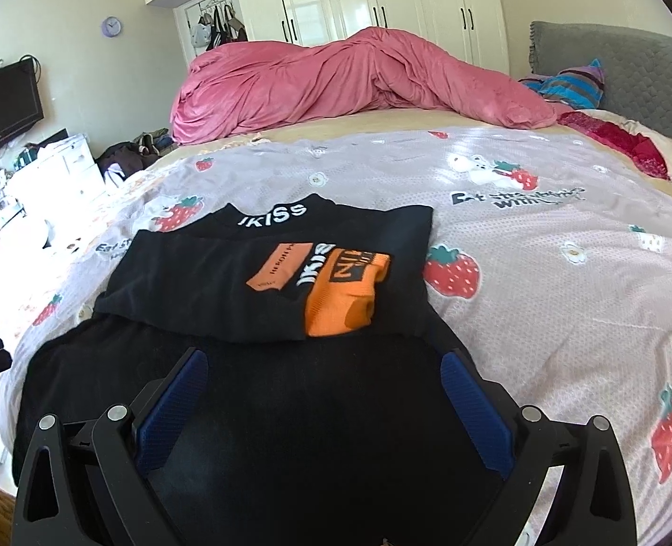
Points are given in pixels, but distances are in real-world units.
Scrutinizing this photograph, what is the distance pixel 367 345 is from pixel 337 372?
2.9 centimetres

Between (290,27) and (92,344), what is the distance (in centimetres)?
272.2

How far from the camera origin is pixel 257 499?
109 millimetres

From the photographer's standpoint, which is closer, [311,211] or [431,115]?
[311,211]

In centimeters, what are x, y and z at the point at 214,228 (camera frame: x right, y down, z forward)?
(-16.3, -6.0, 36.4)

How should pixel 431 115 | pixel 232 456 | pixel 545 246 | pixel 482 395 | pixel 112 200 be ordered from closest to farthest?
pixel 482 395
pixel 232 456
pixel 545 246
pixel 112 200
pixel 431 115

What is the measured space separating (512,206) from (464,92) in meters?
0.77

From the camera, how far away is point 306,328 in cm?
20.5

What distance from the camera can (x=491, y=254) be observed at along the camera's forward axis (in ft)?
0.83

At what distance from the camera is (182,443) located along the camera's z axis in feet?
0.44

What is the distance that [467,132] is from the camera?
601 millimetres

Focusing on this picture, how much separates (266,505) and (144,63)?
318.7 cm

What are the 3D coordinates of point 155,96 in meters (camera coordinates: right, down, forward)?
(-1.705, -1.696, 1.984)

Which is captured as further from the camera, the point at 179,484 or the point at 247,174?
the point at 247,174

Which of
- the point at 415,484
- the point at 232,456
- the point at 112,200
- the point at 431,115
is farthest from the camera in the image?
the point at 431,115

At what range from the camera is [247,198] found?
1.454 ft

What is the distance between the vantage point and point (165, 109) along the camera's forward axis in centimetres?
215.5

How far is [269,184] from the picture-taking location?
464mm

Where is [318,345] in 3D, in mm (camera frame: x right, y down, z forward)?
(-12, 50, 198)

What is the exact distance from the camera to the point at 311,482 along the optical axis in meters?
0.12

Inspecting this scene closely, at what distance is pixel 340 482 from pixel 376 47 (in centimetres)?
129.8

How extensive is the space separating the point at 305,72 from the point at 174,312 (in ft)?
3.52

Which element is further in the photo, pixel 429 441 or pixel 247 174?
pixel 247 174
